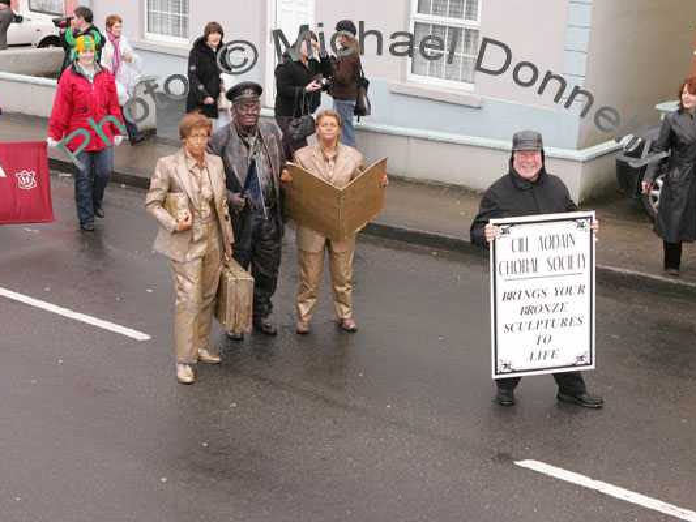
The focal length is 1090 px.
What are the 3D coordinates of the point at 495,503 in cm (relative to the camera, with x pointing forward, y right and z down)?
(594, 81, 132)

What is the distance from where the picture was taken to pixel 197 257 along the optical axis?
737 centimetres

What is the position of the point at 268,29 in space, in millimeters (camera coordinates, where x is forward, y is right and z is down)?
(15991, -1166, -3395)

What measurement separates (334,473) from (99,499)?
131cm

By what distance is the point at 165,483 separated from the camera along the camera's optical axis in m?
6.10

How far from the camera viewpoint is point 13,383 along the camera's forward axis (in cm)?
741

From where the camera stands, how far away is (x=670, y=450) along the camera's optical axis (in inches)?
261

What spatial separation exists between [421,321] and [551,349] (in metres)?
1.94

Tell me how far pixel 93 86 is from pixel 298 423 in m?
5.19

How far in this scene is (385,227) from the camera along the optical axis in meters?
11.6

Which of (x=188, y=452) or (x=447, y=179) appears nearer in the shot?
(x=188, y=452)

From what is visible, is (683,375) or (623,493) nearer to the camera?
(623,493)

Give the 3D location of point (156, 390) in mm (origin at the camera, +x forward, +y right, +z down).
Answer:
(7363, -1293, 875)

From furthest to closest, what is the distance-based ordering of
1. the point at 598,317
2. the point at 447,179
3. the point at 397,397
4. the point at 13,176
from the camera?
1. the point at 447,179
2. the point at 13,176
3. the point at 598,317
4. the point at 397,397

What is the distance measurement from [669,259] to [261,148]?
4237 millimetres

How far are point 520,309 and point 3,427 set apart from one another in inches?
131

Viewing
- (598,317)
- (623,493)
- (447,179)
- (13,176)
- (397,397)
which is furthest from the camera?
(447,179)

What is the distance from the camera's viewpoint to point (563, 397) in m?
7.34

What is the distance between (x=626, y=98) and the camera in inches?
545

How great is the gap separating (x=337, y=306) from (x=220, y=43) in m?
6.01

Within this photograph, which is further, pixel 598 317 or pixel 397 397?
pixel 598 317

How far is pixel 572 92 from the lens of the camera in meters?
12.8

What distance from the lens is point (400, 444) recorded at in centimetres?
664
